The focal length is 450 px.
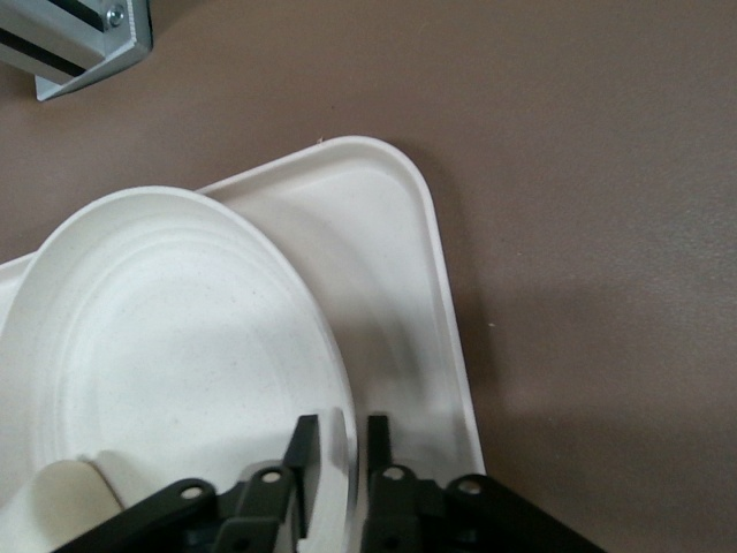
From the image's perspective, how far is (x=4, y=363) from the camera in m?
0.21

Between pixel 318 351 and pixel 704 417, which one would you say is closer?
pixel 704 417

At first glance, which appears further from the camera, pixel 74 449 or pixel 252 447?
pixel 74 449

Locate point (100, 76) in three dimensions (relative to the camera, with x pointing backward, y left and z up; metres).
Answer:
(-0.235, 0.144, 0.107)

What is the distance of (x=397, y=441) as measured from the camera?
163 mm

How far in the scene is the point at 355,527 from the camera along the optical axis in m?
0.16

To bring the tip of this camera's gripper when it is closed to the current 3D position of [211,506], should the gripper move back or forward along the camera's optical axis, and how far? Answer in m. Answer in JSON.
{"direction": "back", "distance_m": 0.055}

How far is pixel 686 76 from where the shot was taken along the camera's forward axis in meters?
0.14

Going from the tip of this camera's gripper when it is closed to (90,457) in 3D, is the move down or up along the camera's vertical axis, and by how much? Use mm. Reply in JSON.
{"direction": "down", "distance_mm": 27}

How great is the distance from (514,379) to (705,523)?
65 mm

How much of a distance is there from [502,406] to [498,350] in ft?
0.06

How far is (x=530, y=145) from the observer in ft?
0.50

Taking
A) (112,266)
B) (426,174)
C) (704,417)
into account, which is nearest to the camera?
(704,417)

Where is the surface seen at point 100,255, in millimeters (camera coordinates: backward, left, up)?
(-205, 126, 11)

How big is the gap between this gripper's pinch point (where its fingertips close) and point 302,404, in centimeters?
2.1

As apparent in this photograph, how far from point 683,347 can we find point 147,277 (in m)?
0.21

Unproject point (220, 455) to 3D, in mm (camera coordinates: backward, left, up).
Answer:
(-187, 64, -75)

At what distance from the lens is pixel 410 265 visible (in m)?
0.16

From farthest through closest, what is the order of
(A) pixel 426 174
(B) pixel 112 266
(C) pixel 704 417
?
(B) pixel 112 266 > (A) pixel 426 174 > (C) pixel 704 417

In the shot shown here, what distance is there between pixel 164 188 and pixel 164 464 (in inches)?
4.78

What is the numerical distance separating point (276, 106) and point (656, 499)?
0.657 ft

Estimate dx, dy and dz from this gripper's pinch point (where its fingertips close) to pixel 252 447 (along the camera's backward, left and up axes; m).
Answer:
(-0.018, 0.038, -0.009)

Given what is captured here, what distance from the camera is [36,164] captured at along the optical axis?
25.8 cm

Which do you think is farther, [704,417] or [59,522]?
[59,522]

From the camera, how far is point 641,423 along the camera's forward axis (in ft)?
0.45

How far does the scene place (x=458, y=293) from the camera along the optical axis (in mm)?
160

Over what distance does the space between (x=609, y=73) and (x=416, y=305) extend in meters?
0.10
